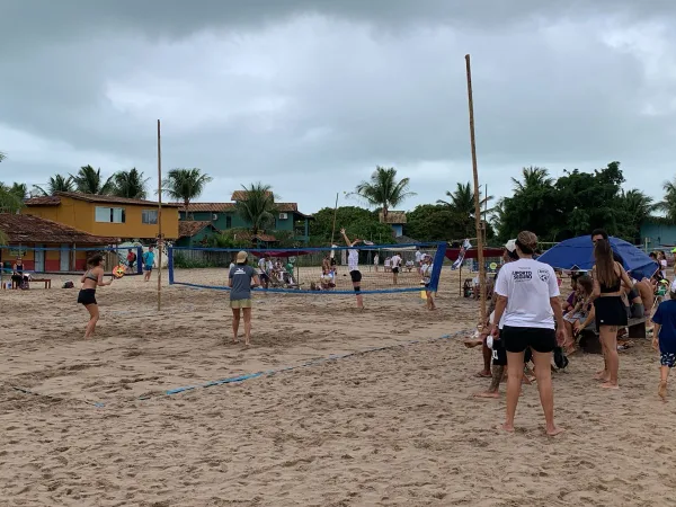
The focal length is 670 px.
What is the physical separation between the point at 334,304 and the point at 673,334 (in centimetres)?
1026

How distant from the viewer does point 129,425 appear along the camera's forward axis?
16.3 feet

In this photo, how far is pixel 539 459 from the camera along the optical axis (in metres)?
4.22

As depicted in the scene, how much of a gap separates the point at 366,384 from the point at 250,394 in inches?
46.1

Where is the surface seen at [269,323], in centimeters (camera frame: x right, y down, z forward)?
(-119, 123, 1170)

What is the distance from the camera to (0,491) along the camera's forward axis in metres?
3.58

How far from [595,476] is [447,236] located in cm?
5240

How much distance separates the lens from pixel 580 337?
8710 mm

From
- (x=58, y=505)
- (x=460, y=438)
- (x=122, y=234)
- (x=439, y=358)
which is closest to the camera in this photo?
(x=58, y=505)

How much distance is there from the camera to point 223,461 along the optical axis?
4166 millimetres

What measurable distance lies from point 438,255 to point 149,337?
5772 mm

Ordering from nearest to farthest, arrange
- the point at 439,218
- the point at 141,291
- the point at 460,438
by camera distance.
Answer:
the point at 460,438, the point at 141,291, the point at 439,218

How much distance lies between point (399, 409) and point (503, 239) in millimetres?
43683

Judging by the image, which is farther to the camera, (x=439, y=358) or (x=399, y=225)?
(x=399, y=225)

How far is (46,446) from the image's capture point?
4.41 metres

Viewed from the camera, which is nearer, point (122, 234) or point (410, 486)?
point (410, 486)

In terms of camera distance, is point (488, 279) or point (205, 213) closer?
point (488, 279)

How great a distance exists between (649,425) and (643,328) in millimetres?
5094

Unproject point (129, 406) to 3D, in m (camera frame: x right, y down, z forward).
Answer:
(-1.74, 1.27, 5.55)

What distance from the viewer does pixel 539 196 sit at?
1659 inches

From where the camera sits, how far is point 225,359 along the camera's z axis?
785 cm

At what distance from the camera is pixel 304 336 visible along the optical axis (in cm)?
1001

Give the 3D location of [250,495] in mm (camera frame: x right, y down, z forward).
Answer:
(-470, 1299, 3597)
